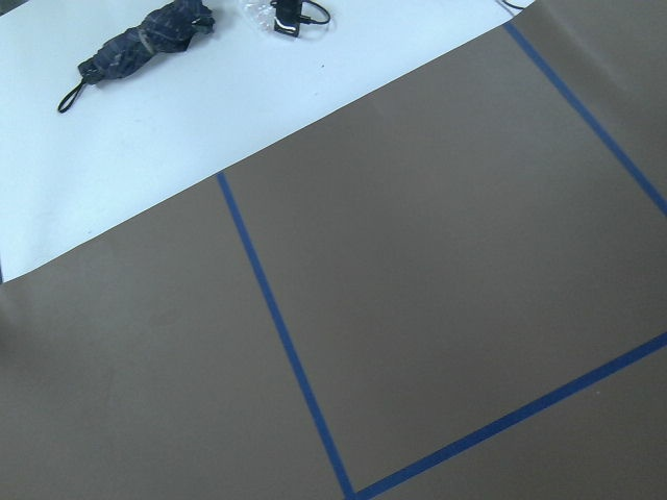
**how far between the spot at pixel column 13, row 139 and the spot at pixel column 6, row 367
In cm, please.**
Around 46 centimetres.

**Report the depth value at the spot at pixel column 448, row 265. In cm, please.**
51 centimetres.

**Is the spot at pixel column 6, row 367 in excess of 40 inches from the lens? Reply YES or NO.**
NO

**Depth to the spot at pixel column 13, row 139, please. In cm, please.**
Close to 84 centimetres.

